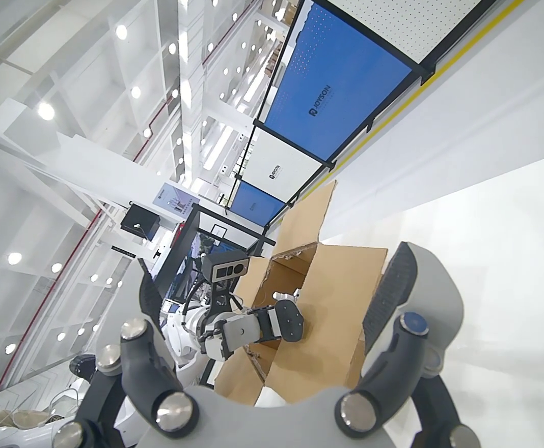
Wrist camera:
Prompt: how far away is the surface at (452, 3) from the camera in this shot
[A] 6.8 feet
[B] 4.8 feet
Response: [B]

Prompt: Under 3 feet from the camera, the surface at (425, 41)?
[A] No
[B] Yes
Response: [A]

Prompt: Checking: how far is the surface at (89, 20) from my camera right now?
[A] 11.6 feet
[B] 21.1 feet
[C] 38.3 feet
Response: [A]

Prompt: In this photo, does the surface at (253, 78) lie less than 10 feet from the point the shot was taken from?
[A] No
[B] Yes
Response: [A]

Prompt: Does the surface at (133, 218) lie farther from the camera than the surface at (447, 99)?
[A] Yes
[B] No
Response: [A]

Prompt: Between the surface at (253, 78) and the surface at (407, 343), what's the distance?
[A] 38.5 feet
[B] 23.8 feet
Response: [B]

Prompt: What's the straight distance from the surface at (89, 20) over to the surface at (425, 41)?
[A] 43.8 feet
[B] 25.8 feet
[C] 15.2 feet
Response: [C]

